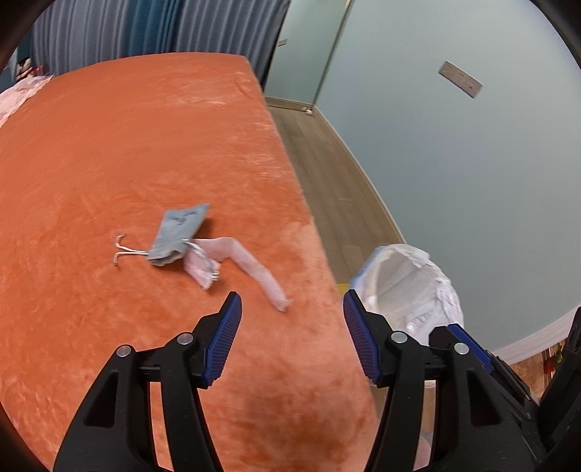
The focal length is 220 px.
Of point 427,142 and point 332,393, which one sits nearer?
point 332,393

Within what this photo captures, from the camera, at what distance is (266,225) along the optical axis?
33.7 cm

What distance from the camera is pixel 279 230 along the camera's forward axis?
34.1 centimetres

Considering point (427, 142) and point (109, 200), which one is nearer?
point (109, 200)

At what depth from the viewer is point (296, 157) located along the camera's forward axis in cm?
133.0

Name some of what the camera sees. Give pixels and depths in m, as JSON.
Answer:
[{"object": "orange bed", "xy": [109, 145], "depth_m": 0.328}, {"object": "bin", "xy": [410, 276], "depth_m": 0.410}, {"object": "small grey drawstring pouch", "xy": [181, 232], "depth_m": 0.252}]

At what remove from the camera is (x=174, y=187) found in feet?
1.062

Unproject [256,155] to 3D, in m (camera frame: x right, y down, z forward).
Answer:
(-0.072, -0.162, 0.428)

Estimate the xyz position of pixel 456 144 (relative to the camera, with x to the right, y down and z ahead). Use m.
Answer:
(0.737, -0.407, 0.739)

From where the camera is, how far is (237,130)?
46.4 centimetres

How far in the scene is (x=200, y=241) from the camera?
0.253 m

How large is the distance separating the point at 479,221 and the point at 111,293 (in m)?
1.126

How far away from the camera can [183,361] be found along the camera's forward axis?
6.3 centimetres

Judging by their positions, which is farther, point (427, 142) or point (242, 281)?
point (427, 142)

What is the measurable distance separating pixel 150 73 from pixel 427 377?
1.069 metres

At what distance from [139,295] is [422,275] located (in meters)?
0.484

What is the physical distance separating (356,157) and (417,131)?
1.683 feet

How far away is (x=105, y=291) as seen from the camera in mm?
202
